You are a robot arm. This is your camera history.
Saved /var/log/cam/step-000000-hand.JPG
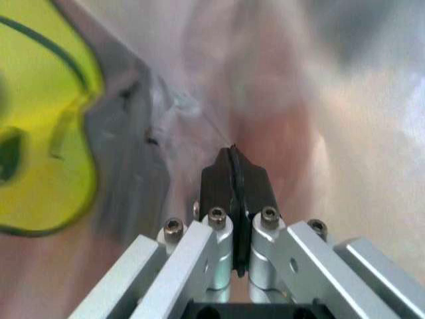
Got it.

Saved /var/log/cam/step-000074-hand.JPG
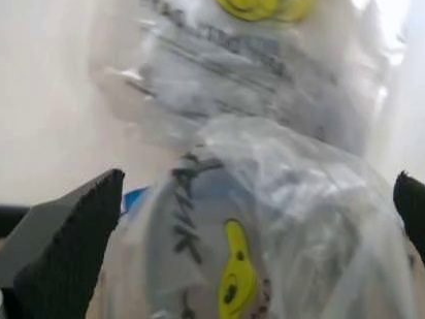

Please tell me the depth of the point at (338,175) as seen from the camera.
Approximately 33.4 cm
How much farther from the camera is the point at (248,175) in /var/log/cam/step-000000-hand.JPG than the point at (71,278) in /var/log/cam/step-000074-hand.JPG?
2.2 cm
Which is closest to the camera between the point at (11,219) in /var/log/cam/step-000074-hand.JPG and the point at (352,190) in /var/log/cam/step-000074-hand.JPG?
The point at (352,190) in /var/log/cam/step-000074-hand.JPG
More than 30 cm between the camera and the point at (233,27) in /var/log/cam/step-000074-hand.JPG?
Yes
